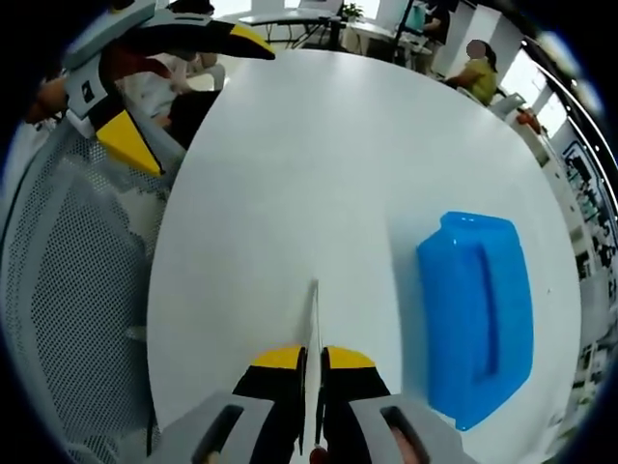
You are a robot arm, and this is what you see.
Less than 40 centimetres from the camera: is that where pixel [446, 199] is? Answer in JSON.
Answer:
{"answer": true}
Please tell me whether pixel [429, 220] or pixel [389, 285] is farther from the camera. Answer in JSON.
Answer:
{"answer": "pixel [429, 220]"}
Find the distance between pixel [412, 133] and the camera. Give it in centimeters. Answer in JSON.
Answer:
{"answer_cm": 23.6}
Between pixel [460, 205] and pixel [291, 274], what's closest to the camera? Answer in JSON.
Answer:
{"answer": "pixel [291, 274]"}
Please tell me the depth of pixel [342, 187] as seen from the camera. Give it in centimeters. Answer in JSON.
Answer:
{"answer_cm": 18.5}
